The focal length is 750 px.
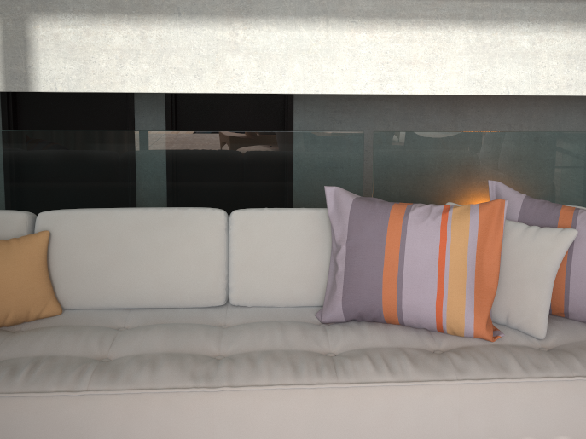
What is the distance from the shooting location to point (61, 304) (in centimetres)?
298

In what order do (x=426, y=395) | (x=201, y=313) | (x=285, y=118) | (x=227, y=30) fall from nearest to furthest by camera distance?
(x=426, y=395) → (x=201, y=313) → (x=227, y=30) → (x=285, y=118)

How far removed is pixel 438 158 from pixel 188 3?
5.02ft

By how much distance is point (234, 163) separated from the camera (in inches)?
153

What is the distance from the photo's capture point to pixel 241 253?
2.99 metres

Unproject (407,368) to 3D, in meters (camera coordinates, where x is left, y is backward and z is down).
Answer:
(-0.36, -2.40, 0.47)

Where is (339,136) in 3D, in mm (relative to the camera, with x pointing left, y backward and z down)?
(-238, -3875, -428)

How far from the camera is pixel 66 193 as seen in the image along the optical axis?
390cm

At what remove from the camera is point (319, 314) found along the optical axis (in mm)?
2923

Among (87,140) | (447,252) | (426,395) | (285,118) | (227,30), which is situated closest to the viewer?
(426,395)

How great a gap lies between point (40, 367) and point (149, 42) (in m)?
1.48

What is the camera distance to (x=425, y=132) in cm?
388

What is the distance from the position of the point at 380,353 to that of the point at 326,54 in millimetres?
1400

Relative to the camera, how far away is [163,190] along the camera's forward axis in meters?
3.91

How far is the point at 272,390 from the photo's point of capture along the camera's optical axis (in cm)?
233

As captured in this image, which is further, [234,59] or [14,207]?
[14,207]

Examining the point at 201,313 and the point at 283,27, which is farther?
the point at 283,27

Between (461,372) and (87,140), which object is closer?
(461,372)

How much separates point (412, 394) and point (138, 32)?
1912 millimetres

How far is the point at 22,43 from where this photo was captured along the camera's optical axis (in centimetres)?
323

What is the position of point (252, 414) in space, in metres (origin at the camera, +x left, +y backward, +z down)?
(0.12, -2.32, 0.58)

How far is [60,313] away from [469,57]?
2.01 meters

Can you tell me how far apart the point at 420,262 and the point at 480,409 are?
55 centimetres
